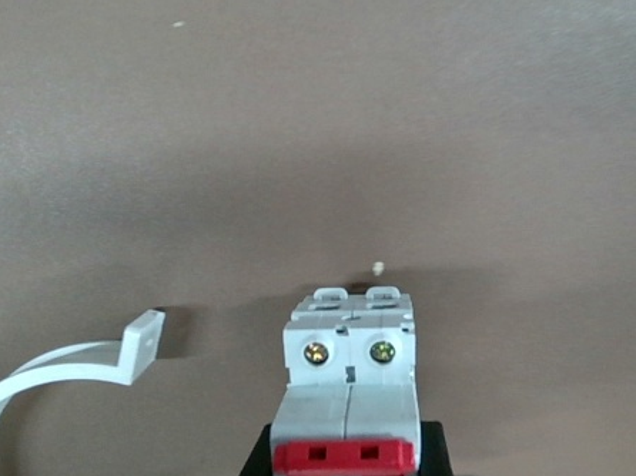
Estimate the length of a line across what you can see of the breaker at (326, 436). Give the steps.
Physical size ≈ 3.6 cm
Edge pixels: (271, 436), (419, 436)
Apparent size = 419 − 271 = 148 px
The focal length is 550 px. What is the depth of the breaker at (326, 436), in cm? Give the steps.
Depth = focal length × physical size ÷ apparent size = 550 × 3.6 ÷ 148 = 13.4 cm
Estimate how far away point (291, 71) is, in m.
0.183
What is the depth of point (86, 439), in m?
0.218
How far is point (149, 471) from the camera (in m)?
0.221
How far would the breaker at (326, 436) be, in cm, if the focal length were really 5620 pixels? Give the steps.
Depth = focal length × physical size ÷ apparent size = 5620 × 3.6 ÷ 148 = 136.7 cm
